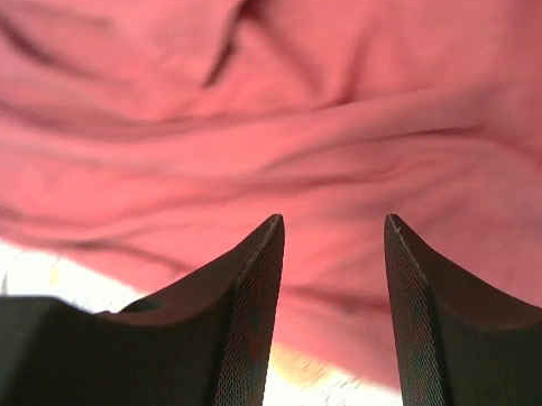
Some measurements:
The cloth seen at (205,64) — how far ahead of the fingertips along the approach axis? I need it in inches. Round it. 5 inches
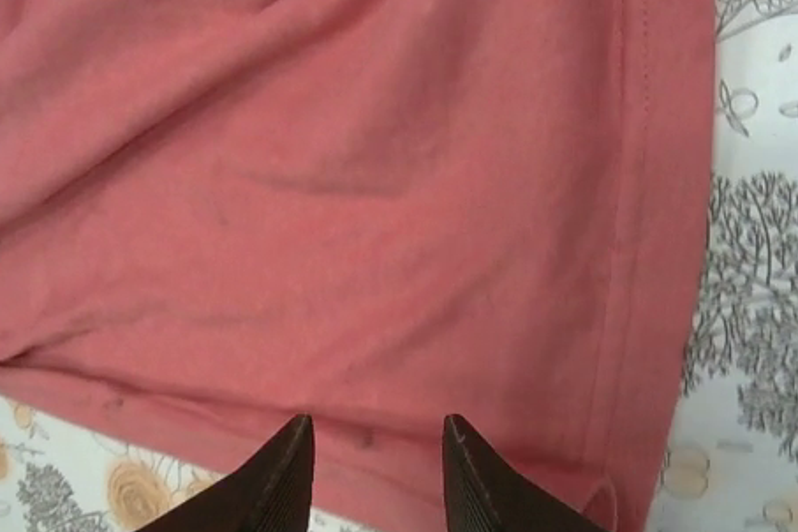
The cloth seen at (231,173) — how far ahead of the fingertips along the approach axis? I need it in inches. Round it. 4 inches
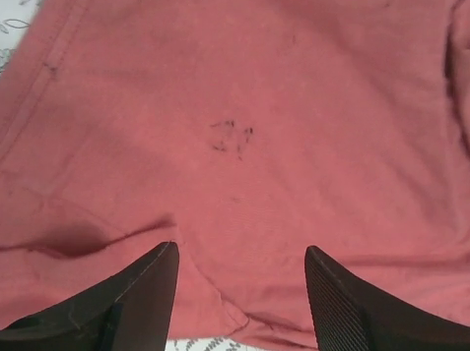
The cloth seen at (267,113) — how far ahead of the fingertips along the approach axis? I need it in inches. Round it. 4 inches
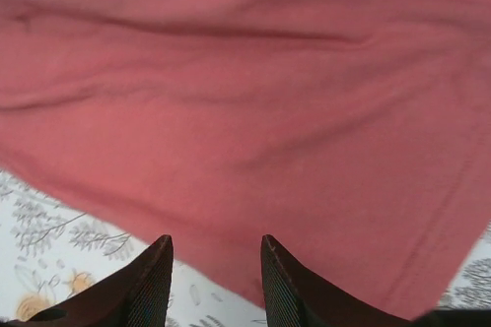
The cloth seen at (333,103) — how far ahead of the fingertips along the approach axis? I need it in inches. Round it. 3 inches
